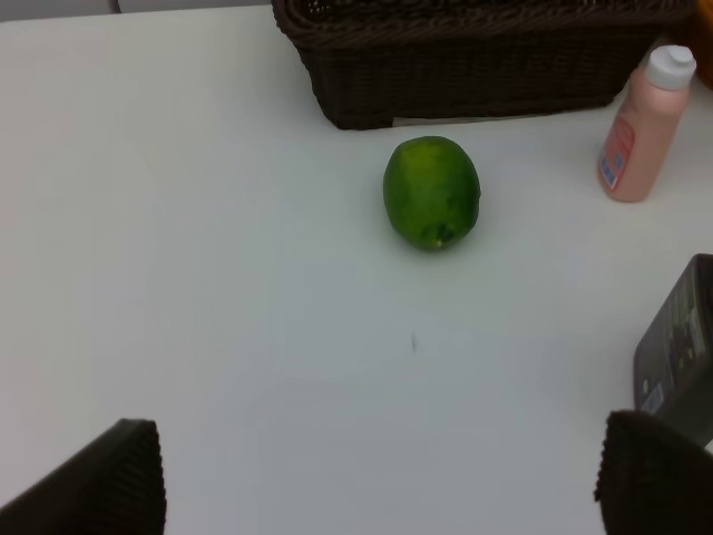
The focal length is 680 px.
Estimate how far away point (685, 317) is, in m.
0.321
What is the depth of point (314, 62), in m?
0.454
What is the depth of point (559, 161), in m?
0.503
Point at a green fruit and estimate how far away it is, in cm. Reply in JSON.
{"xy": [432, 192], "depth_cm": 41.8}
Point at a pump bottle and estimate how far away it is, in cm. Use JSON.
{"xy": [679, 356], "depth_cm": 32.4}
